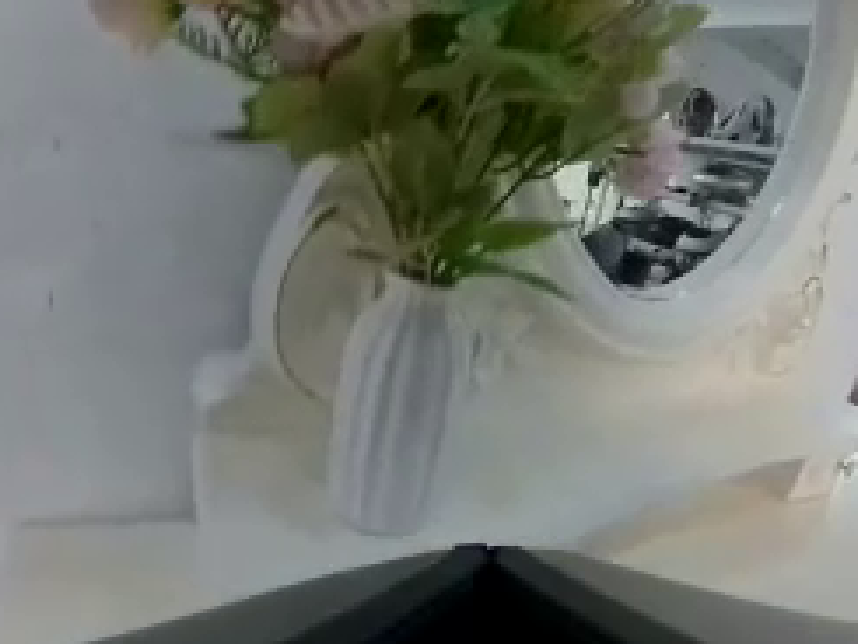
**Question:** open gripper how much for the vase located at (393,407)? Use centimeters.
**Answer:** Around 5.4 centimeters across.

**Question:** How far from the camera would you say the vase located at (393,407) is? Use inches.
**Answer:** Depth: 8.9 inches.

